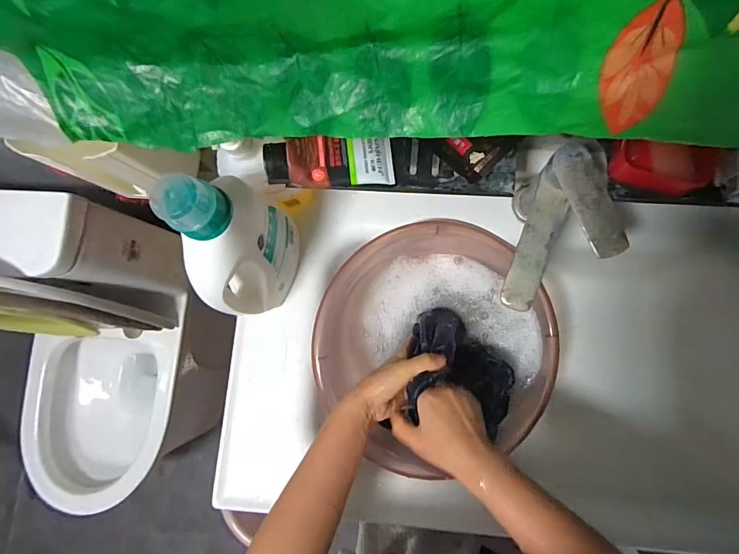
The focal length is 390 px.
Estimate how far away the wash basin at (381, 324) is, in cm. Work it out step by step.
Endpoints: (435, 219), (435, 480)
Real size ≈ 35.9 cm
Size in pixels = 480 − 219 = 261 px
Distance = focal length × real size / size in pixels = 390 × 35.9 / 261 = 53.6 cm
